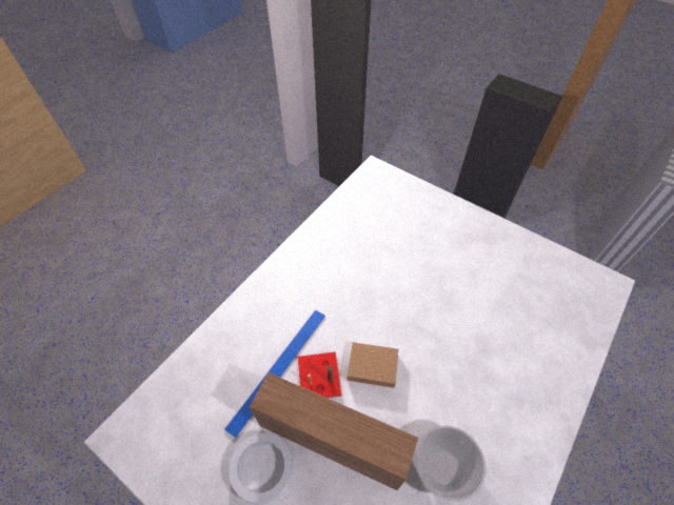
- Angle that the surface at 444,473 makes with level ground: 0°
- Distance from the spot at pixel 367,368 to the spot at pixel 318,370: 0.09 metres
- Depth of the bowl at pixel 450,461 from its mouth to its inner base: 0.05 metres
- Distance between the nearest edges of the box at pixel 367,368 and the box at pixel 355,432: 0.07 metres
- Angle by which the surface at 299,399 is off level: 0°
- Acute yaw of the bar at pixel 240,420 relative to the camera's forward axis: 33°
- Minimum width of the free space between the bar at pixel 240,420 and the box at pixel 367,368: 0.08 metres
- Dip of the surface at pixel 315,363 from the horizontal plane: 0°
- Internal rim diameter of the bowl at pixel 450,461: 0.10 metres
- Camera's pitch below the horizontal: 54°
